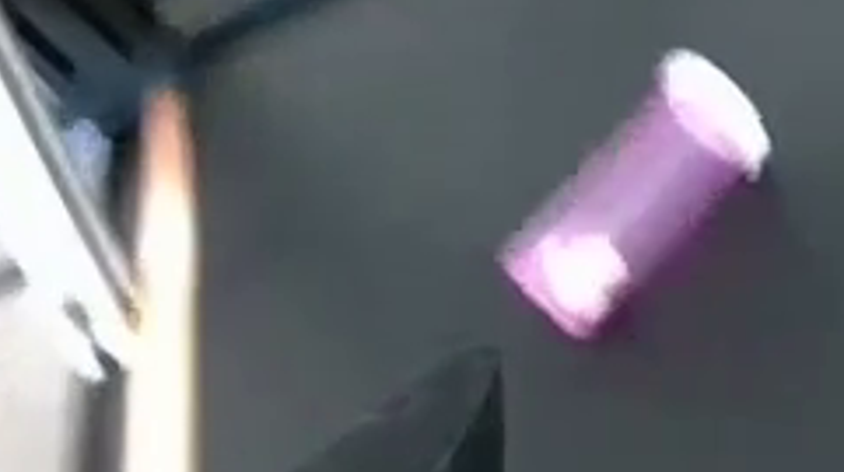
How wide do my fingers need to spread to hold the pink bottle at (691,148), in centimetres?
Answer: 2.8
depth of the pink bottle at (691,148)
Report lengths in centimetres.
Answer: 25.1
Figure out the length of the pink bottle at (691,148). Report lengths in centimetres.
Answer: 6.6
